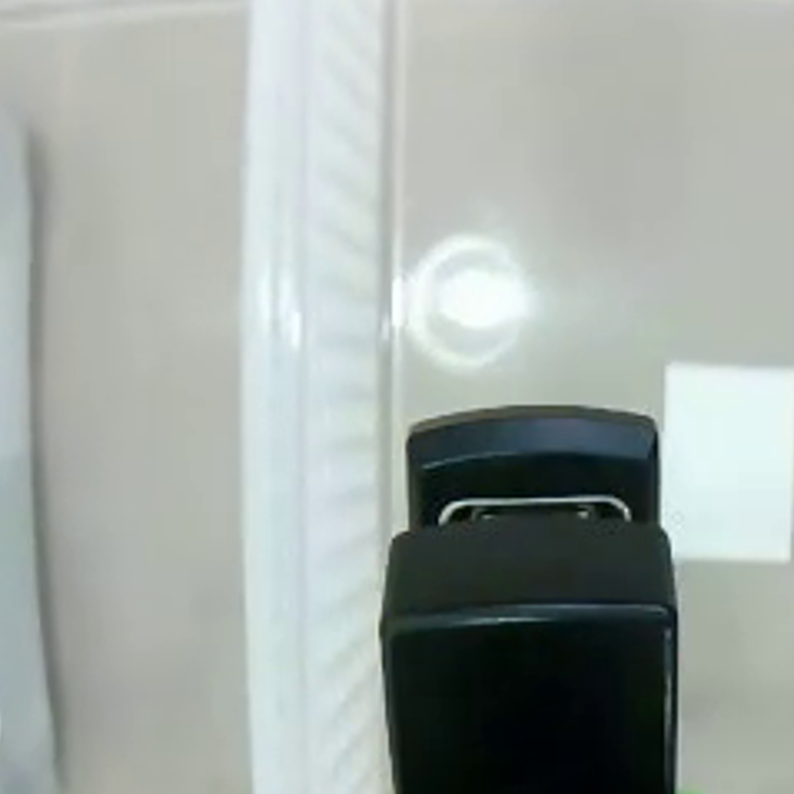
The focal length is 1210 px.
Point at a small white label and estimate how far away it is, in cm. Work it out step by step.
Location: (729, 509)
Endpoints: (725, 561), (732, 365)
Apparent size = √((732 - 725)² + (561 - 365)²) = 196 px
Real size ≈ 5.2 cm
Depth = focal length × real size / apparent size = 1210 × 5.2 / 196 = 32.1 cm
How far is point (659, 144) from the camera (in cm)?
30.5
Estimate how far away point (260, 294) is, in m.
0.237
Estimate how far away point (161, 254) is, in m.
0.310
